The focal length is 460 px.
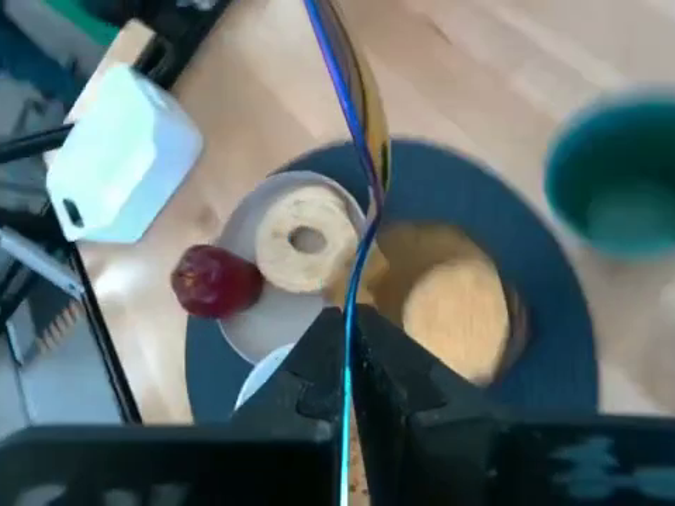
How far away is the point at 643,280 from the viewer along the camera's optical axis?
1.001 feet

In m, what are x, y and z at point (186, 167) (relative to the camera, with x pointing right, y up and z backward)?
(-0.183, 0.103, -0.538)

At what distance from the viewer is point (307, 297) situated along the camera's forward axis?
42.6 cm

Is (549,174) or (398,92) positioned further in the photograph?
(398,92)

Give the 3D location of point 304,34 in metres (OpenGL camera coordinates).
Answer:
(-0.036, 0.234, -0.485)

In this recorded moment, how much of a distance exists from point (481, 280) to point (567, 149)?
3.97 inches

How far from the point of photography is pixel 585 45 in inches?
13.50

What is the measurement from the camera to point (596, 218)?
1.040 ft

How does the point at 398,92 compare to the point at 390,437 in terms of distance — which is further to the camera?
the point at 398,92

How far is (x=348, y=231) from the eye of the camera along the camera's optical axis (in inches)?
15.86

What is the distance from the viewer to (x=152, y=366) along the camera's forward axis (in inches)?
21.05

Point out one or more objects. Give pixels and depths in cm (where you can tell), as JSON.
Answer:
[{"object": "thin green-blue strip", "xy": [352, 302]}, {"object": "small green cup", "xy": [644, 177], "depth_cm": 30.3}]

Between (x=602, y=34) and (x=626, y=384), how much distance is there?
9.50 inches

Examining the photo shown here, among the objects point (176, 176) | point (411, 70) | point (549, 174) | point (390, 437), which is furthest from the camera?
point (176, 176)

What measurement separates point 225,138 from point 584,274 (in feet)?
1.282

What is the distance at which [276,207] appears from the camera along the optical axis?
440mm

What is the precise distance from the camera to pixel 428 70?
0.404 meters

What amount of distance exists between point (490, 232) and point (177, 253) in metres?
0.360
